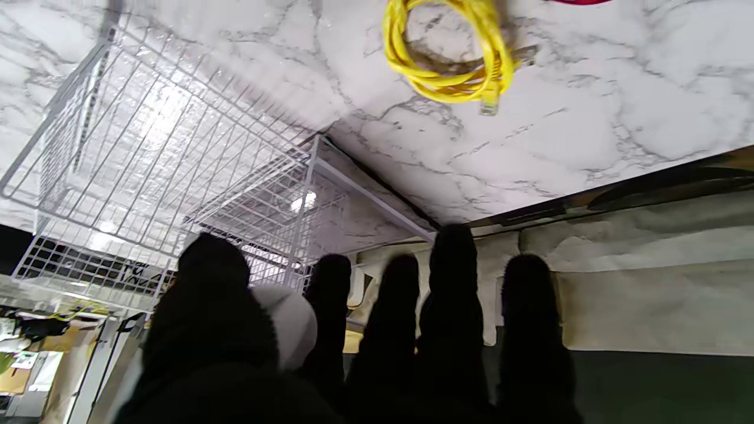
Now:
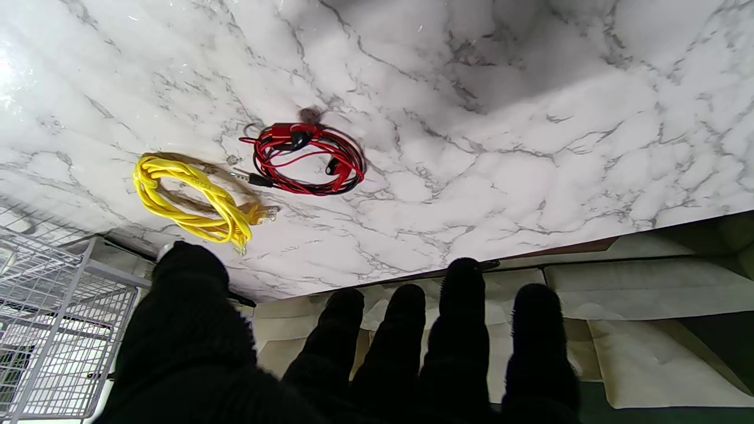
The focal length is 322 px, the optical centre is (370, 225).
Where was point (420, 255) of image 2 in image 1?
[709, 124]
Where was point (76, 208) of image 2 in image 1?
[308, 93]
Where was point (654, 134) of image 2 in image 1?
out of view
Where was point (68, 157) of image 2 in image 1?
[320, 4]
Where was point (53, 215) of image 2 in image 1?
[286, 109]
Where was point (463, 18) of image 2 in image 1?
out of view
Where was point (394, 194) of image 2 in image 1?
out of view
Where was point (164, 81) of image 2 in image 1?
out of view
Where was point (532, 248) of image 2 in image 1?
out of view
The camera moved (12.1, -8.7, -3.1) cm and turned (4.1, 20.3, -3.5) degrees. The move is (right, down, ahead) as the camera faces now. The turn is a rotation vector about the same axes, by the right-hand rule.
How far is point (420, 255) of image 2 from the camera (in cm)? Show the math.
In image 1: (709, 124)
Lens distortion: too large to triangulate
Depth ≈ 39.3 cm
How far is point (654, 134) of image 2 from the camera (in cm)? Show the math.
In image 1: out of view, so can't triangulate
Depth ≈ 22.8 cm
